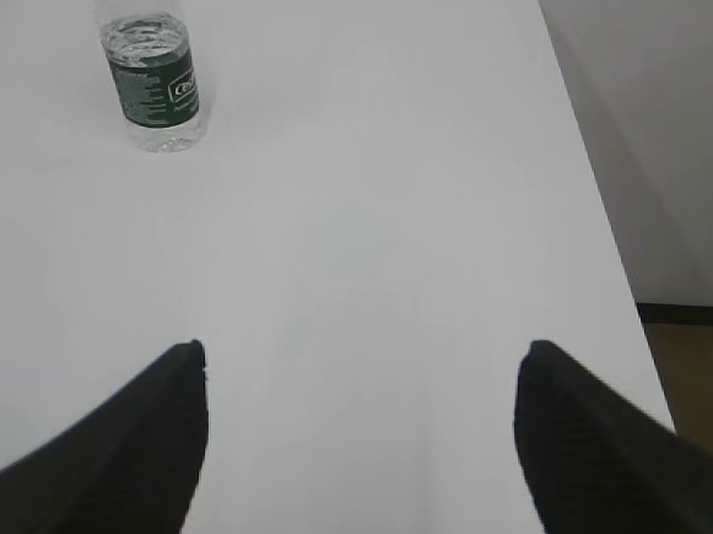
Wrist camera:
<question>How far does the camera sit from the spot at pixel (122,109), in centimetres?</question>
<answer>46.3 centimetres</answer>
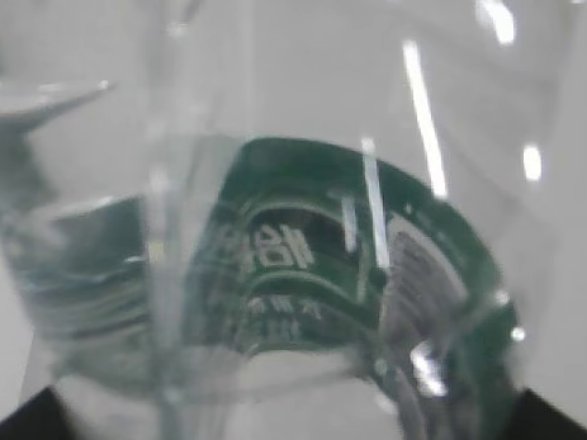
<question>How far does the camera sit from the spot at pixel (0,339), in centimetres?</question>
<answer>41.6 centimetres</answer>
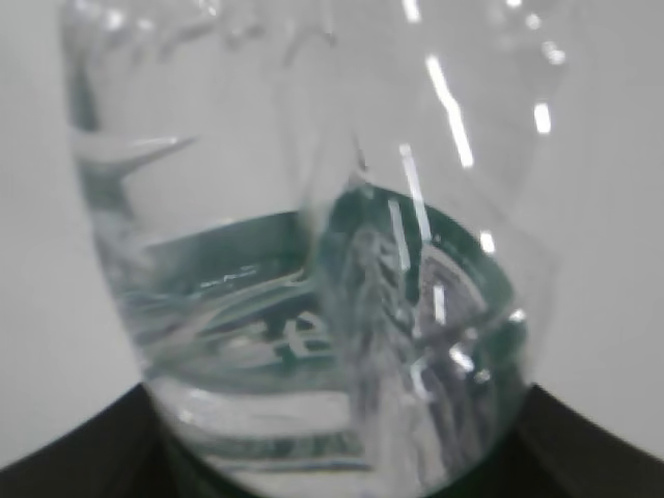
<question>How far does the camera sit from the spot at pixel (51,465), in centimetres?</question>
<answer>6.6 centimetres</answer>
